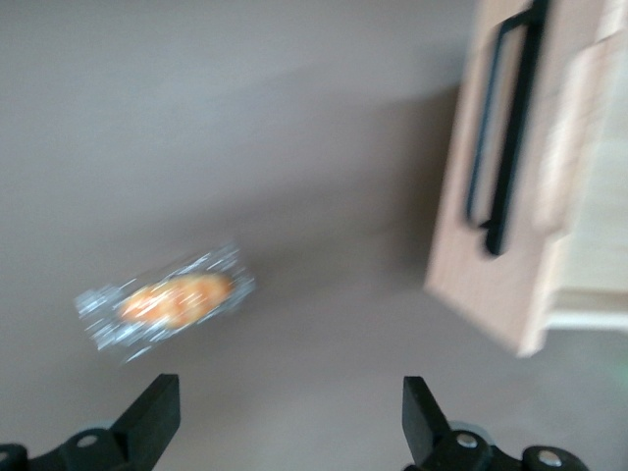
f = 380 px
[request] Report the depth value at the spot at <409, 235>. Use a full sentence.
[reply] The range from the camera to the spot at <409, 235> is 22.9 in.
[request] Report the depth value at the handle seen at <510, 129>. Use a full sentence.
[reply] The range from the camera to the handle seen at <510, 129> is 11.6 in.
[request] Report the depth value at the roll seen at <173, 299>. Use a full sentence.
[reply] The range from the camera to the roll seen at <173, 299> is 19.8 in.
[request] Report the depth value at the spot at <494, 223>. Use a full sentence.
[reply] The range from the camera to the spot at <494, 223> is 12.6 in.
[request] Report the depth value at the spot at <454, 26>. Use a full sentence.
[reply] The range from the camera to the spot at <454, 26> is 20.4 in.
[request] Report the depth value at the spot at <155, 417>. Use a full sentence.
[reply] The range from the camera to the spot at <155, 417> is 5.0 in.
